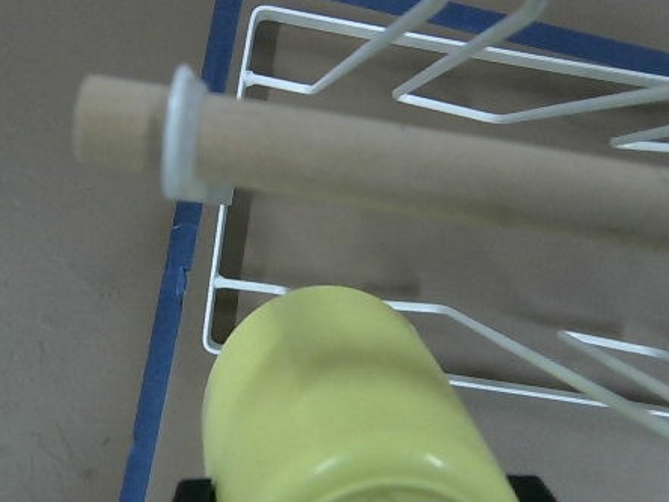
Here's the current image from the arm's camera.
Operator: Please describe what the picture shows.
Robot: A yellow-green, cup-like object appears at the bottom of the view, near a white wire rack with a wooden rod above it, on a brownish-grey surface marked with blue tape.
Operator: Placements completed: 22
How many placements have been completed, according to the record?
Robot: 22 placements
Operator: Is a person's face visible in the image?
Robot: No, no person's face is visible in the image.
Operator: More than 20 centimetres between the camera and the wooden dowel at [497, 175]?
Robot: no
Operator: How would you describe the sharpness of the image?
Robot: Slightly soft and grainy
